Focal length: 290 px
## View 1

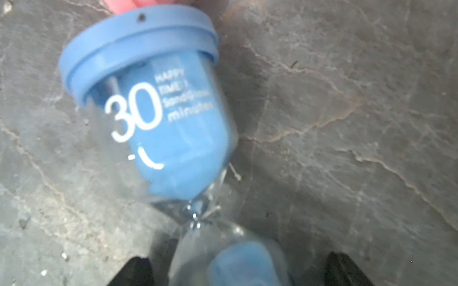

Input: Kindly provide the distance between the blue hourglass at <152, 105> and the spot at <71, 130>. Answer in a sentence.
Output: The estimated distance from the spot at <71, 130> to the blue hourglass at <152, 105> is 5.6 cm.
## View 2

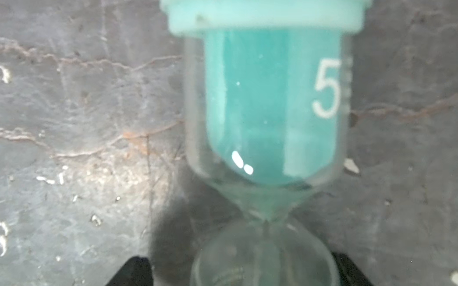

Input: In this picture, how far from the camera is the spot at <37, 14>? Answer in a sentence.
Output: The spot at <37, 14> sits 9.0 cm from the camera.
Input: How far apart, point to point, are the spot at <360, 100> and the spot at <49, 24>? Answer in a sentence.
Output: The segment joining the spot at <360, 100> and the spot at <49, 24> has a length of 9.8 cm.
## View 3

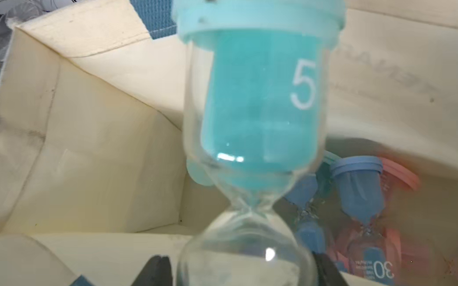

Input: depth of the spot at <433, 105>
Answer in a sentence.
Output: The spot at <433, 105> sits 16.5 cm from the camera.
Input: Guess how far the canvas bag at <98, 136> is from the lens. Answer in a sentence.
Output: Looking through the camera, the canvas bag at <98, 136> is about 21.8 cm away.
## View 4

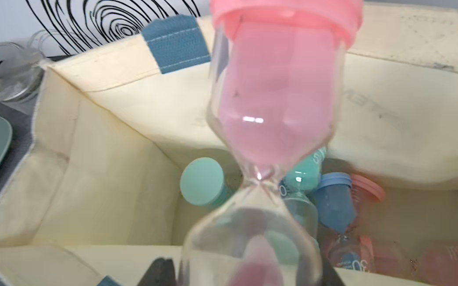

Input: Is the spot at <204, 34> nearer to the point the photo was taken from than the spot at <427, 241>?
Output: Yes
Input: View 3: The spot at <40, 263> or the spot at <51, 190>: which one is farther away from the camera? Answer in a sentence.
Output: For the spot at <40, 263> versus the spot at <51, 190>, the deeper object is the spot at <51, 190>.
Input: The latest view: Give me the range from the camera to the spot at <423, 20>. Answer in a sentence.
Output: The camera is separated from the spot at <423, 20> by 15.1 cm.
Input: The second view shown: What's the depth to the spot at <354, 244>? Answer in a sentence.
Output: The spot at <354, 244> is at a depth of 9.8 cm.
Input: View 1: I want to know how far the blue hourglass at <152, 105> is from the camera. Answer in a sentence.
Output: From the lens, the blue hourglass at <152, 105> is about 7.0 cm away.
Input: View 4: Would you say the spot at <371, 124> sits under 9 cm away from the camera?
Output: No
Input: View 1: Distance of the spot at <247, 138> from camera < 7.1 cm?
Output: No
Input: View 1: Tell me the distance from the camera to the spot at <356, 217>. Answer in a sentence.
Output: The z-distance from the camera to the spot at <356, 217> is 10.1 cm.
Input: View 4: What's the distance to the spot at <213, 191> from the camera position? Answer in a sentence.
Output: The photo places the spot at <213, 191> at a depth of 28.3 cm.
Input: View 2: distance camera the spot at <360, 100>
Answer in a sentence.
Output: Seen from the camera, the spot at <360, 100> lies at a depth of 8.6 cm.
